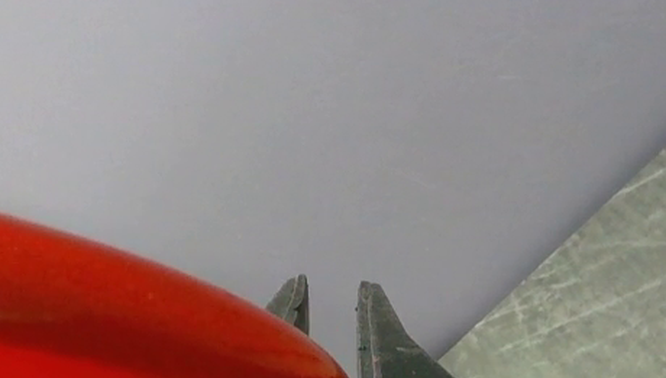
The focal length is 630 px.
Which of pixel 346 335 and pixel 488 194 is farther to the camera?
pixel 346 335

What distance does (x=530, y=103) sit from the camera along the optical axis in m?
0.63

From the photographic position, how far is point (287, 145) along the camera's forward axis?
64.4 centimetres

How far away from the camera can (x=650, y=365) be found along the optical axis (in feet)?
1.64

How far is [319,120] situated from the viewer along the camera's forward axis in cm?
63.3

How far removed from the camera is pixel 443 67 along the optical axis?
61.1cm

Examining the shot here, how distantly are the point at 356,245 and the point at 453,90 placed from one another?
0.656ft

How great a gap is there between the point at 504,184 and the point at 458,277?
0.409 feet

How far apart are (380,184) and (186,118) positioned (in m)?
0.21

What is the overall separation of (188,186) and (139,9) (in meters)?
0.18

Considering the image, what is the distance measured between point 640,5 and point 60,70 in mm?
555

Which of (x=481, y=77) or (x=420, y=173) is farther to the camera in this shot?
(x=420, y=173)

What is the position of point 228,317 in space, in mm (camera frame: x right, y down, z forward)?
(-10, 13, 63)

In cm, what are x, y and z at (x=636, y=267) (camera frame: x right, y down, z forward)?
(28.3, 7.3, 57.0)

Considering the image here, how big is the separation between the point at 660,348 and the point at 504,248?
224 mm

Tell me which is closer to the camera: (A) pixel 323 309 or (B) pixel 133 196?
(B) pixel 133 196

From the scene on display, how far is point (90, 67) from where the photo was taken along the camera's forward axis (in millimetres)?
608

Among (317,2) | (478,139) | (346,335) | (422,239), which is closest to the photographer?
(317,2)

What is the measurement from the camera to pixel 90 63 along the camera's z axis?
60.6cm

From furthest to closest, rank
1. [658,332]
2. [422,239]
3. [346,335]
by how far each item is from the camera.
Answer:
1. [346,335]
2. [422,239]
3. [658,332]

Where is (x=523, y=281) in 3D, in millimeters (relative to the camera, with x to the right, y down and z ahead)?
(213, 104, 691)

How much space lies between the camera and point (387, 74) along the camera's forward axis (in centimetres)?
61.3

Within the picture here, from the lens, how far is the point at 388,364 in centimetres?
8.9
